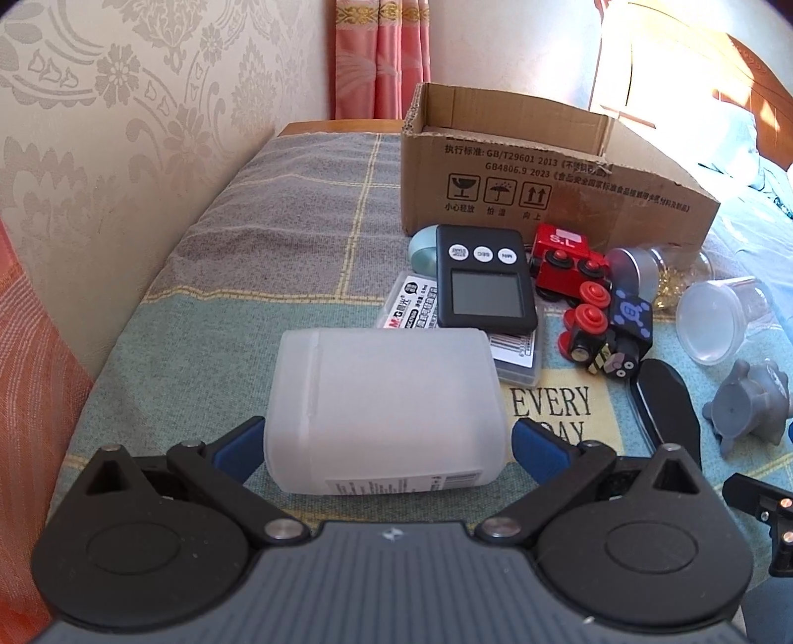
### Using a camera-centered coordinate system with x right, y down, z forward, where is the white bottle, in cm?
(-0.7, 2.5, 11.7)

